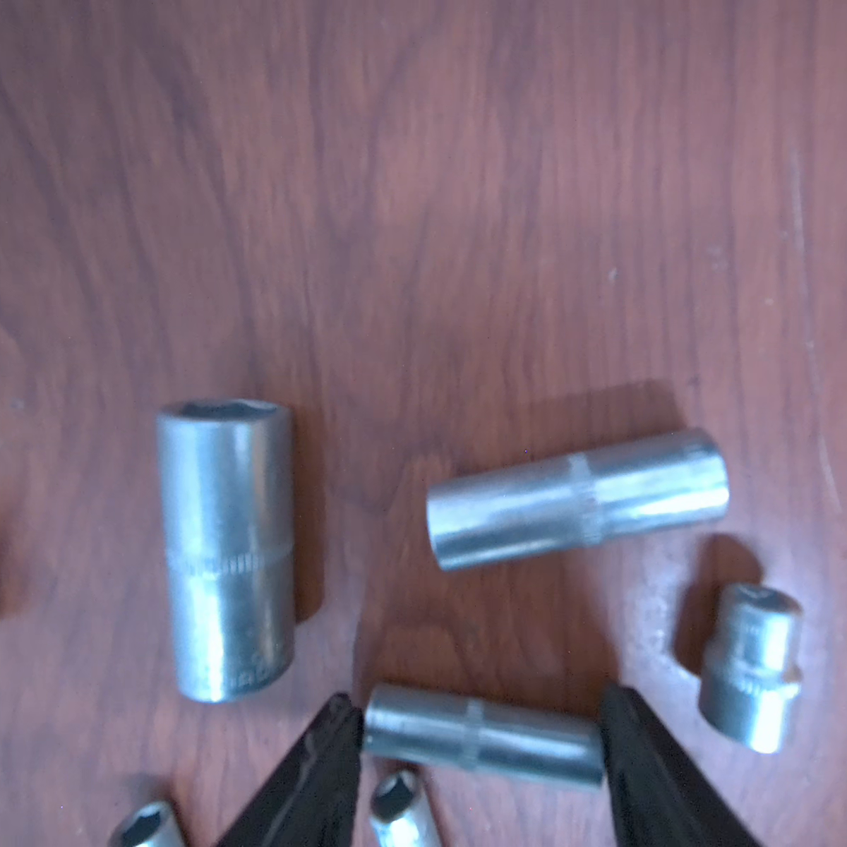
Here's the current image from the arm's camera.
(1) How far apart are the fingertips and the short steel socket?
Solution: The short steel socket is 0.049 m away.
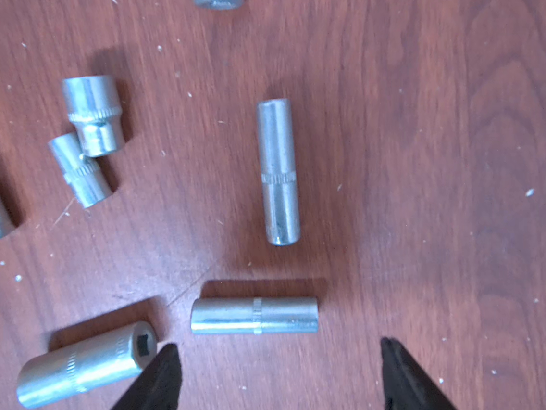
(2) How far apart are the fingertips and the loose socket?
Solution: The loose socket is 0.024 m away.
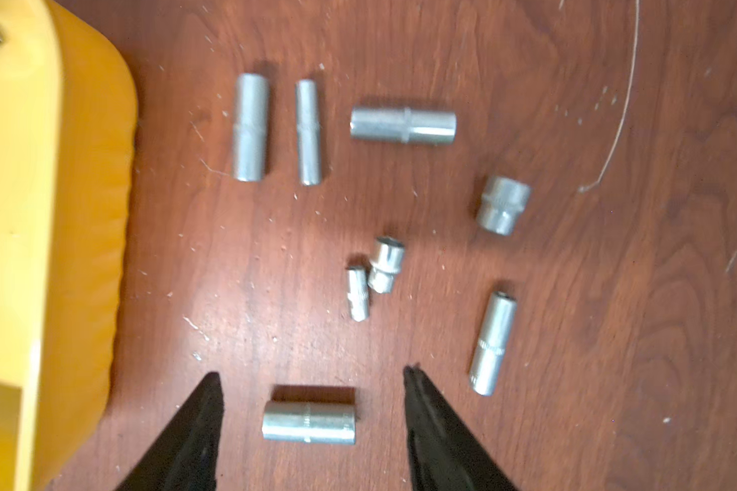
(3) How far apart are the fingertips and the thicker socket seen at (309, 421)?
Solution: The thicker socket seen at (309, 421) is 0.092 m away.
